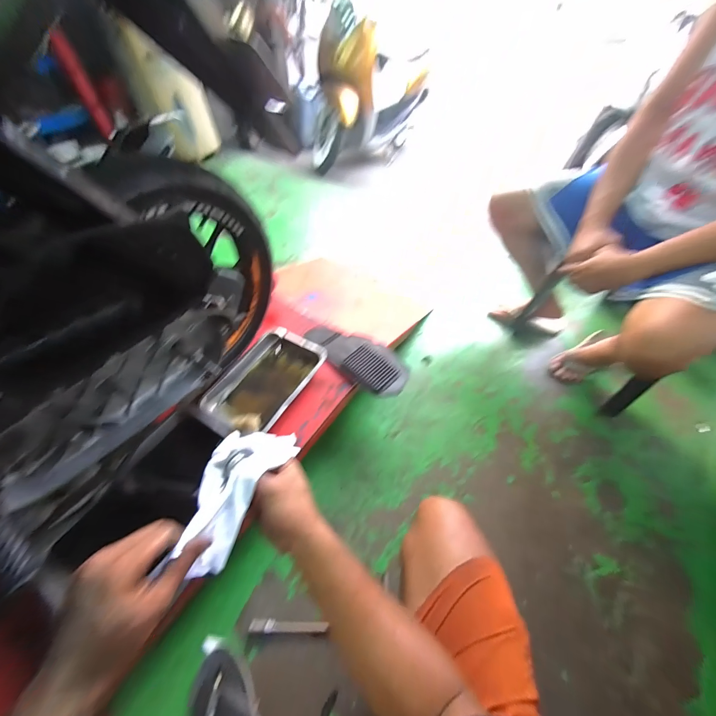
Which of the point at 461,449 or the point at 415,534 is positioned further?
the point at 461,449

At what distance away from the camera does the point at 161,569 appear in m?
0.289

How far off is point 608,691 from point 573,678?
0.204ft

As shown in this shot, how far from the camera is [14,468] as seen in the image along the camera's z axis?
0.427 m

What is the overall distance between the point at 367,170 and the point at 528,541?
2.390 meters

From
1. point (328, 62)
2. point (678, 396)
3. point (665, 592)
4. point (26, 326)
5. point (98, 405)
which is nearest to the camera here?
point (26, 326)

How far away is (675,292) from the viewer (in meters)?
0.573

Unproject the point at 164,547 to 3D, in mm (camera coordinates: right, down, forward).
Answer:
(-185, 181, 292)

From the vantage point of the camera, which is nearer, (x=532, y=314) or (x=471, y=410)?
(x=471, y=410)

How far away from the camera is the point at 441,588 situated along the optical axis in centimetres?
44.9

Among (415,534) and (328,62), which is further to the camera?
(328,62)

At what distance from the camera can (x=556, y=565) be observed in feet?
2.238

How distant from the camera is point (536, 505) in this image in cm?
75.7

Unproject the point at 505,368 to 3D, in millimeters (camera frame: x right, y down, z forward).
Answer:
(499, 36, 1035)

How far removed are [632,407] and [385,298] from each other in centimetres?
88.0

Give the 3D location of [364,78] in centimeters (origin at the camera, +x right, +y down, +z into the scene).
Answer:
(4.0, -163.6, 178.8)

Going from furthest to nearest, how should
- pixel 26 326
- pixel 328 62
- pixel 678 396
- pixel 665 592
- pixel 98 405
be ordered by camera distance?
pixel 328 62 > pixel 678 396 > pixel 665 592 > pixel 98 405 > pixel 26 326

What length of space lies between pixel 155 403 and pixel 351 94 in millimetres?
1967

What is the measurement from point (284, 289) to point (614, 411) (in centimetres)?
109.7

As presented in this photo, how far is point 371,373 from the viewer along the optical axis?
841 millimetres

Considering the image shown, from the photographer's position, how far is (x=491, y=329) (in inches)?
45.33

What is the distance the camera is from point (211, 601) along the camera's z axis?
70.0 cm

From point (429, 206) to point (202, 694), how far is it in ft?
7.829
